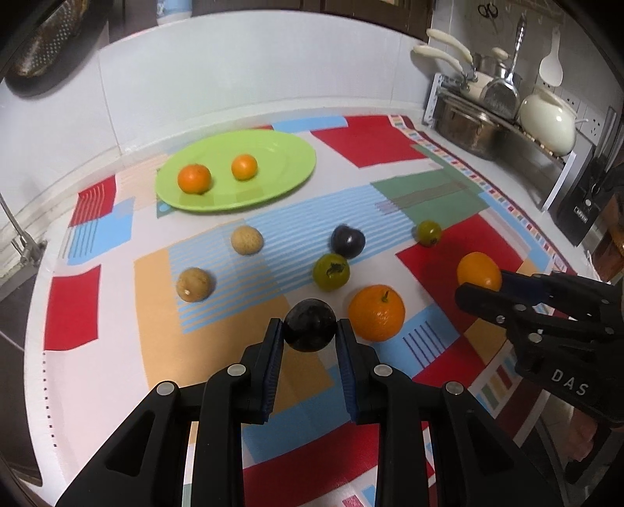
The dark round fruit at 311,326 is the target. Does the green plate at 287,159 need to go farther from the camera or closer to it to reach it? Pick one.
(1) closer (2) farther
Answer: 1
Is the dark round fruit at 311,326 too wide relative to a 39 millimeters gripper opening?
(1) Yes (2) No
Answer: 2
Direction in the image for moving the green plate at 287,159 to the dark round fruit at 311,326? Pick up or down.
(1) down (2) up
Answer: 1
